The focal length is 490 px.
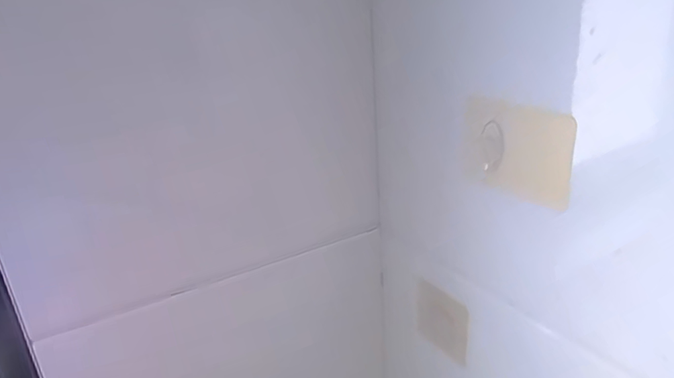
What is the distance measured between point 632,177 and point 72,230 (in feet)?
3.379

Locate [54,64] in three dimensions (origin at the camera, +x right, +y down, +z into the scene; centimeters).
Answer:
(-27.4, -12.1, 47.4)

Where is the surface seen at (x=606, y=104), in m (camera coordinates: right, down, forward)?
(0.525, -0.164, 0.953)

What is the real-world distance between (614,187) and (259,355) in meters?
0.857

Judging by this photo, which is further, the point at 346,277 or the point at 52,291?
the point at 52,291

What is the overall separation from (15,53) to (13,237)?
277 mm

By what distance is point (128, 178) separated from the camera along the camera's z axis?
24.32 inches

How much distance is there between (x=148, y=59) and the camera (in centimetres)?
47.8

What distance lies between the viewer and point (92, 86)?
50.5 centimetres

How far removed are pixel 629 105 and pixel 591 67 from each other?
0.401 feet

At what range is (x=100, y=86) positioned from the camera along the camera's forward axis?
0.506 metres

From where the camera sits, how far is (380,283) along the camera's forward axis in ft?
1.682

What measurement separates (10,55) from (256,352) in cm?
37.0

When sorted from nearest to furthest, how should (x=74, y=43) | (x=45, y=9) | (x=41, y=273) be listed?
1. (x=45, y=9)
2. (x=74, y=43)
3. (x=41, y=273)

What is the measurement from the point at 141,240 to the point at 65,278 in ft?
0.363

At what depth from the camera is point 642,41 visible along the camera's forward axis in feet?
2.898

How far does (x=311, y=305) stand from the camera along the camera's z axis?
50.1cm

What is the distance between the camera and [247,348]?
498 mm

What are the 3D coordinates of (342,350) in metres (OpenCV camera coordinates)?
(0.006, 0.176, 0.531)

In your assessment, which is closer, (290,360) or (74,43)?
(74,43)

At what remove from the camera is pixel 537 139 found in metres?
0.311

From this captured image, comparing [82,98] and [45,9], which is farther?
[82,98]

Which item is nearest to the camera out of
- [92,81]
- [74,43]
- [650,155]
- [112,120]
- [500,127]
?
[500,127]
